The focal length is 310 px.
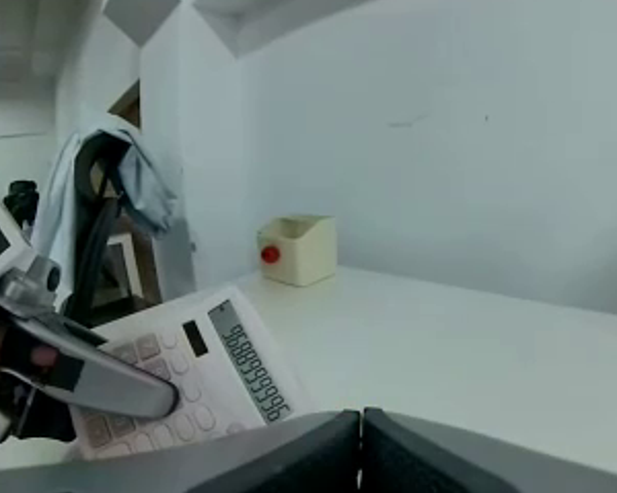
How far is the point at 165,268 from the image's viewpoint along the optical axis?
1.14m

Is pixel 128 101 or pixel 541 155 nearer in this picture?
pixel 541 155

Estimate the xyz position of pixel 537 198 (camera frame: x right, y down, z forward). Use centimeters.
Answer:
(38.0, -8.6, 42.9)

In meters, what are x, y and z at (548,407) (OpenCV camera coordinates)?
(0.193, 0.136, 0.190)

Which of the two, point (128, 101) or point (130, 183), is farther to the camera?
point (128, 101)

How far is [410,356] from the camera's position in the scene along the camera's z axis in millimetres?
303

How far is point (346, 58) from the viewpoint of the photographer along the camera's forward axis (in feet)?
2.15

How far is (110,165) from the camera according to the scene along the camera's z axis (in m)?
0.65

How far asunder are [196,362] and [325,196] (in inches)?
24.82

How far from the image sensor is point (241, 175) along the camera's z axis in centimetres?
102.4

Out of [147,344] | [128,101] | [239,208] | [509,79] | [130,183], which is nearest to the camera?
[147,344]

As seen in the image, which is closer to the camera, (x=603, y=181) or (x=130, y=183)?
(x=603, y=181)

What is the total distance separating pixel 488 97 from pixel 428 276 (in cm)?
36.8

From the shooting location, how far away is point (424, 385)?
0.25 metres

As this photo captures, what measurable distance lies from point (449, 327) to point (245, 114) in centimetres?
88.3

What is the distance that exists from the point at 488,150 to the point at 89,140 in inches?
29.38

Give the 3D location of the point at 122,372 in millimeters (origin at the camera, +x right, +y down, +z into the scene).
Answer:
(-106, 68, 159)

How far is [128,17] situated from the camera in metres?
0.93

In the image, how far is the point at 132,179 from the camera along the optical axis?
25.95 inches

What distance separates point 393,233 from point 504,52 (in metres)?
0.42

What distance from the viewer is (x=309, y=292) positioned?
0.50m

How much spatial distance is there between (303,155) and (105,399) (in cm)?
73.6

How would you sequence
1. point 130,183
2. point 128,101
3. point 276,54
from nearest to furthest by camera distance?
point 130,183
point 276,54
point 128,101
